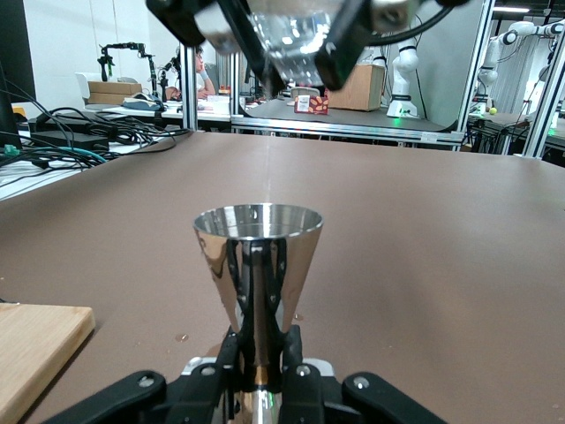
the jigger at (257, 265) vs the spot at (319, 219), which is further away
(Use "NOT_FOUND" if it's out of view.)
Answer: the spot at (319, 219)
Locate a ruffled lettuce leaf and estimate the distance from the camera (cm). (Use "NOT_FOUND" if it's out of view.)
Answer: NOT_FOUND
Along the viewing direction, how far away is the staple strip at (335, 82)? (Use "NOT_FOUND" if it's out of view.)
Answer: NOT_FOUND
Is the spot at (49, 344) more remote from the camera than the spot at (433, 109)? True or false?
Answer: false
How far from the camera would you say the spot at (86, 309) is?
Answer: 26 cm
